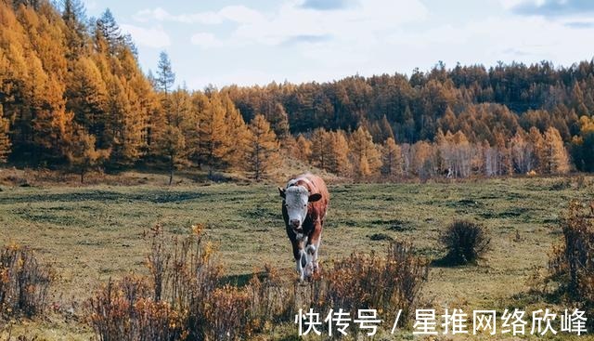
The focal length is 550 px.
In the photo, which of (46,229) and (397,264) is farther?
(46,229)

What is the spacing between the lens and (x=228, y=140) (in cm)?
7994

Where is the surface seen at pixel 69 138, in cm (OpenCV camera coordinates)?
(-3081, -427, 7456)

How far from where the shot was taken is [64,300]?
1198 cm

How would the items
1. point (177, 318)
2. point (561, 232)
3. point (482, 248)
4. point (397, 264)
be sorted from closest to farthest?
point (177, 318), point (397, 264), point (482, 248), point (561, 232)

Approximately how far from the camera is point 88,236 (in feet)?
84.4

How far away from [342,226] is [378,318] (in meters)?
17.6

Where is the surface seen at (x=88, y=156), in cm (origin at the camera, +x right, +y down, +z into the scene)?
(-2515, -168, 6656)

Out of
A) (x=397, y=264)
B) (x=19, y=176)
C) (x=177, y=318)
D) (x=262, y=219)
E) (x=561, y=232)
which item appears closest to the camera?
(x=177, y=318)

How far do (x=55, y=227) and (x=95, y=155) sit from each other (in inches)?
1645

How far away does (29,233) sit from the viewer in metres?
26.0

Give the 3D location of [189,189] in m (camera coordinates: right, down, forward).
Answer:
(-8.92, 1.54, 45.88)

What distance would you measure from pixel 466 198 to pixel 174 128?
154ft

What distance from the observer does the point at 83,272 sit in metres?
17.0

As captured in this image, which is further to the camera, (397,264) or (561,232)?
(561,232)

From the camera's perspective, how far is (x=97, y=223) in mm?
29125

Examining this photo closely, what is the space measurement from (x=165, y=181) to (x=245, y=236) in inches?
1768

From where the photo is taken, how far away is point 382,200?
34562 millimetres

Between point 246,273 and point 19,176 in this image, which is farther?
point 19,176

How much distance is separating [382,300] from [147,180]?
6045cm

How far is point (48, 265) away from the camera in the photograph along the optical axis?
1152 centimetres

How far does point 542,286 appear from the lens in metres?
13.9

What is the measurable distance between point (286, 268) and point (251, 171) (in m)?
61.5
